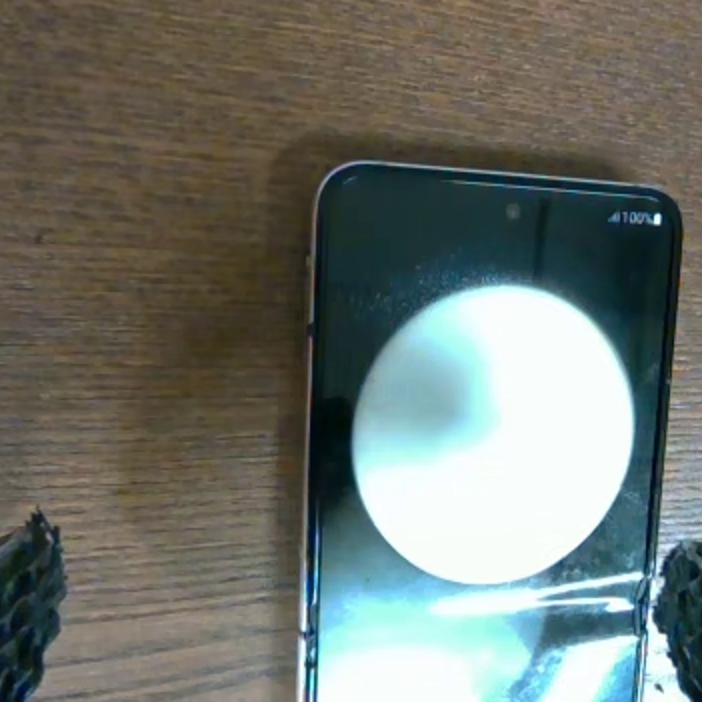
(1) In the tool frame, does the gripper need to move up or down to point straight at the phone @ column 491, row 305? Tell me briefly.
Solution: Shift up.
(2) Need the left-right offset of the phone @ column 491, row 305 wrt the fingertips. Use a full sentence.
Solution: The off-center distance of the phone @ column 491, row 305 from the gripper centerline is 2 centimeters right.
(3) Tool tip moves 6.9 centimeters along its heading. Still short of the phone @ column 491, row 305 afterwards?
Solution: no
